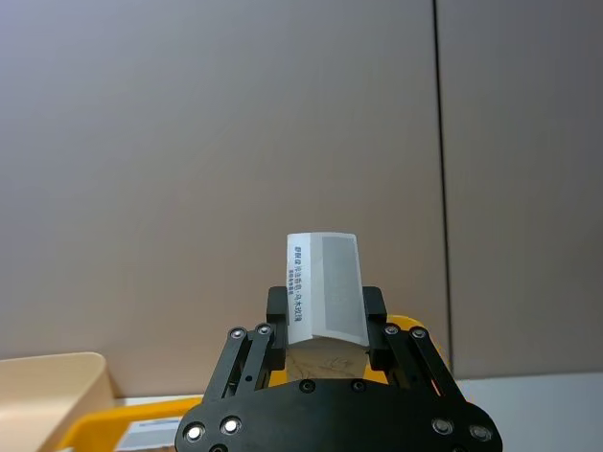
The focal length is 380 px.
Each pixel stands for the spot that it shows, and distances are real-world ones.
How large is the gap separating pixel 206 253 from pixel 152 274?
79mm

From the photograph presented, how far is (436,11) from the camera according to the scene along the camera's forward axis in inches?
13.65

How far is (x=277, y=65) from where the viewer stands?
376 millimetres

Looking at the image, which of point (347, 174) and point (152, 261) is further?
point (152, 261)

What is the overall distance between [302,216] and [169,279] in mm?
189

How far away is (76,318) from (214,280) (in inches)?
8.24

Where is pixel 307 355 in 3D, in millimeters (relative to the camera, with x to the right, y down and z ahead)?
(2, 53, 153)

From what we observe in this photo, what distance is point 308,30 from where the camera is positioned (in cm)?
36.3

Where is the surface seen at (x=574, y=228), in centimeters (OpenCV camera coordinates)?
(29.5, 0.3, 40.2)

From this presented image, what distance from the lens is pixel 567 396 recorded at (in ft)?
1.386

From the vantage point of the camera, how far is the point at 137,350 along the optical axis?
1.691ft

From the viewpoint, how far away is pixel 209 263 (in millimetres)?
460

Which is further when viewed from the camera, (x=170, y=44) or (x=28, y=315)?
(x=28, y=315)

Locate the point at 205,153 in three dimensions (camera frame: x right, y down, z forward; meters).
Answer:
(-0.105, -0.080, 0.414)

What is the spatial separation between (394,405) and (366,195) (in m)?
0.316

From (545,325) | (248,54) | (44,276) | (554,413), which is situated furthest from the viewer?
(44,276)

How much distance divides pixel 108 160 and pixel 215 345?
266 mm

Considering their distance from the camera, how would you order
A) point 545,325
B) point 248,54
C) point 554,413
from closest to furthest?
1. point 248,54
2. point 554,413
3. point 545,325

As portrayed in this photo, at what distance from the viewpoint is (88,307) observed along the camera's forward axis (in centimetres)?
49.9

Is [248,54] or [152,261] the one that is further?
[152,261]

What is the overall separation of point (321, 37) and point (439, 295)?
31.2 centimetres

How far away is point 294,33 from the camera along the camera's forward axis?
365 millimetres

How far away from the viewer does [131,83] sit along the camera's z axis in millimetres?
396
